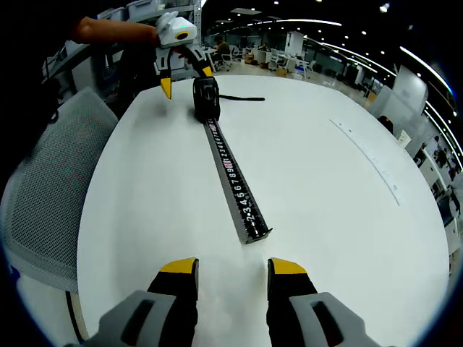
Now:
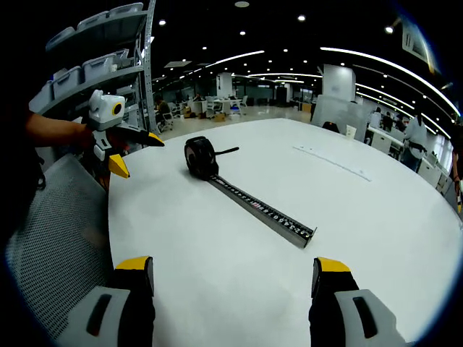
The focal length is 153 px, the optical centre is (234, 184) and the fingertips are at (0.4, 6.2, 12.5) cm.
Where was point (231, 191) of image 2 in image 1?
[216, 140]
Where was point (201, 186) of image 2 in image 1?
[194, 127]
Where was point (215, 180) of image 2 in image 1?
[209, 124]
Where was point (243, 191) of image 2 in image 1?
[227, 144]
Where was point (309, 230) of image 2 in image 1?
[264, 227]
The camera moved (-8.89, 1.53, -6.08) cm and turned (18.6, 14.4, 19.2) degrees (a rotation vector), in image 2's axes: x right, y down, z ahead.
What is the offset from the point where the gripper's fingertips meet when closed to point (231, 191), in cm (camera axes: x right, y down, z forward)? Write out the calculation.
Same point in image 1: (216, 140)
Lens distortion: small
With the camera's turn undone = (216, 140) rotated by (-18.6, -14.4, -19.2) degrees = (171, 204)
Shift in x = 171 - 231 = -60 px
Pixels from centre = 171 - 234 = -63 px
Depth = (focal length · move right - pixels from centre · move ahead) / shift = (153 · (-8.89) - (-63) · (-6.08)) / (-60) = (-1360.17 - 383.04) / (-60) = -1743.21 / (-60) = 29.1 cm
Right of the camera ≈ -0.4 cm
Down from the camera ≈ 1.3 cm
Offset = (right, down, depth) - fingertips = (-0.4, 1.3, 29.1) - (0.4, 6.2, 12.5) = (-0.8, -4.9, 16.6) cm
Between the fingers? no
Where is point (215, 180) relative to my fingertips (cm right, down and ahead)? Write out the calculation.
Same point in image 1: (209, 124)
Lens distortion: small
With the camera's turn undone = (209, 124) rotated by (-18.6, -14.4, -19.2) degrees = (159, 191)
Shift in x = 159 - 215 = -56 px
Pixels from centre = 159 - 234 = -75 px
Depth = (focal length · move right - pixels from centre · move ahead) / shift = (153 · (-8.89) - (-75) · (-6.08)) / (-56) = (-1360.17 - 456) / (-56) = -1816.17 / (-56) = 32.4 cm
Right of the camera = (x - centre x) · depth / focal length = (215 - 234) · 32.4 / 153 = -4.0 cm
Down from the camera = (y - centre y) · depth / focal length = (180 - 184) · 32.4 / 153 = -0.8 cm
Offset = (right, down, depth) - fingertips = (-4.0, -0.8, 32.4) - (0.4, 6.2, 12.5) = (-4.4, -7.0, 19.9) cm
Between the fingers? no
